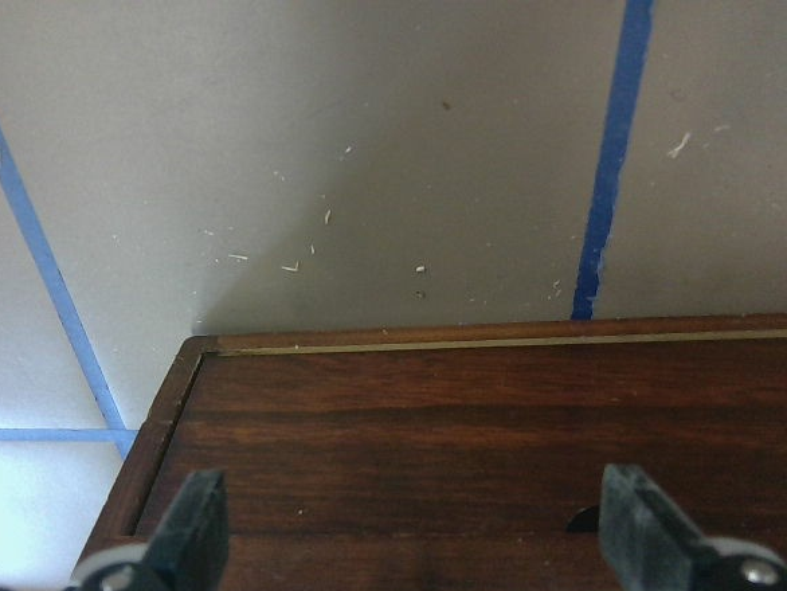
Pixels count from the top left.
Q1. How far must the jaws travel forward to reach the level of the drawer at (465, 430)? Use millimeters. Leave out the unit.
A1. 76

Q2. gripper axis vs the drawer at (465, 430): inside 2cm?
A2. no

